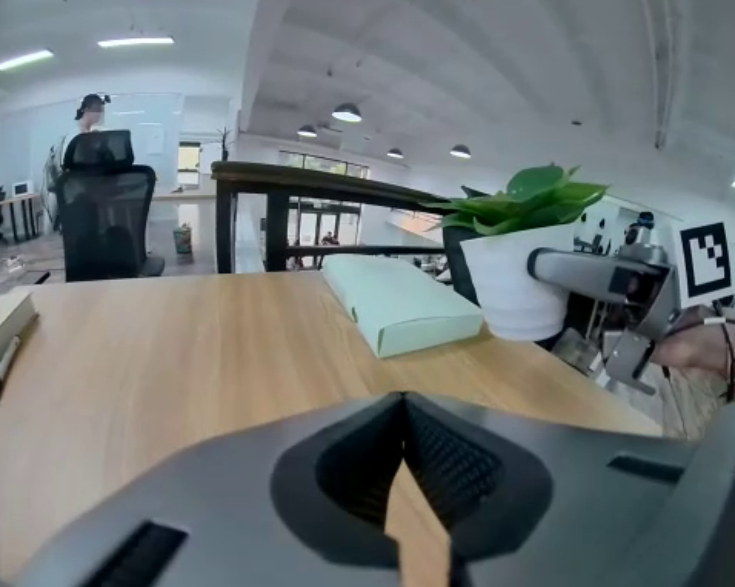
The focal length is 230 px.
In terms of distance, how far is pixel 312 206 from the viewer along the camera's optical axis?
7514mm

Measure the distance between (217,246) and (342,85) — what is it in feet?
18.537

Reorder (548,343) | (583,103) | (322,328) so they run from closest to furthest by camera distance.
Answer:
(322,328), (548,343), (583,103)

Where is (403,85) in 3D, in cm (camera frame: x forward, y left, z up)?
(375.0, -64.6, 436.8)

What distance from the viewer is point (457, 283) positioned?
797mm

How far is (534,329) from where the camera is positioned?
0.173m

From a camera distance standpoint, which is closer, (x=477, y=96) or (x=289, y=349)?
(x=289, y=349)

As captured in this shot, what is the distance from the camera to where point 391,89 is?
4.008 meters

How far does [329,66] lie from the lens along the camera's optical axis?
333.8cm

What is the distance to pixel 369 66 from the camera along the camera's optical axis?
128.28 inches

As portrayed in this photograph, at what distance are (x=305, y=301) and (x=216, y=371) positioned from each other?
230 mm

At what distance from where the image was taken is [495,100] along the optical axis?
341.5cm

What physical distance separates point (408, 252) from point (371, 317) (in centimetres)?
65.6

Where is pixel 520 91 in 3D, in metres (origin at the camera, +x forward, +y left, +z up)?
(2.823, -2.749, 3.766)

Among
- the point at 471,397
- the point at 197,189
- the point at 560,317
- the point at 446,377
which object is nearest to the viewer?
the point at 560,317

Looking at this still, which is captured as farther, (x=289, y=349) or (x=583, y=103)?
(x=583, y=103)

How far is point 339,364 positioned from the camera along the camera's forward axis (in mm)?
335

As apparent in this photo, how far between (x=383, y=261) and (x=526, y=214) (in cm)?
47.0

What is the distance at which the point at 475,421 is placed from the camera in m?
0.070

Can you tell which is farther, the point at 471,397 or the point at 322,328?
the point at 322,328

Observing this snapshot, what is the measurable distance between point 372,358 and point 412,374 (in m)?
0.066

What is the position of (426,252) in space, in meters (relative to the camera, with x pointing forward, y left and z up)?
(0.998, -0.263, 0.182)

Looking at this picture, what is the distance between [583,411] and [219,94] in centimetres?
581.9
